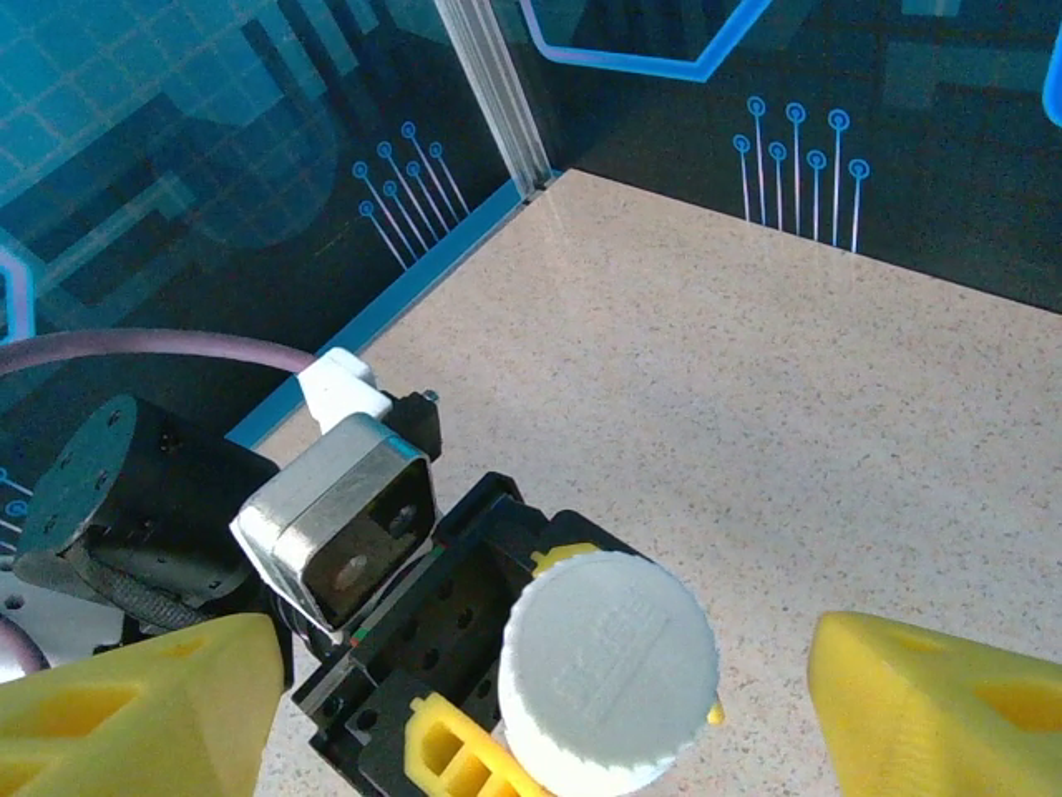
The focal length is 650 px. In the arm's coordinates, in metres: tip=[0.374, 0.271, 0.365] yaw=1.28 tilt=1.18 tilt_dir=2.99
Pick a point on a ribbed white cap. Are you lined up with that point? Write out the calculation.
Ribbed white cap: pixel (609, 673)
Going straight down, the gripper lands at: (597, 705)
Gap right in the picture ~ 0.002 m
Gap up in the picture ~ 0.006 m
Picture right, in the arm's axes = (cos(yaw), sin(yaw)) = (cos(1.28), sin(1.28)) = (0.287, 0.958)
Picture up, in the arm's axes = (-sin(yaw), cos(yaw)) = (-0.958, 0.287)
Move = gap right * picture right + gap up * picture up = 0.002 * (0.287, 0.958) + 0.006 * (-0.958, 0.287) = (-0.005, 0.004) m
Target = tip + move = (0.374, 0.271) + (-0.005, 0.004) = (0.369, 0.275) m
Length of the move = sqrt((-0.005)**2 + 0.004**2) = 0.006 m
Lined up (within 0.02 m)? 0.006 < 0.02, so yes
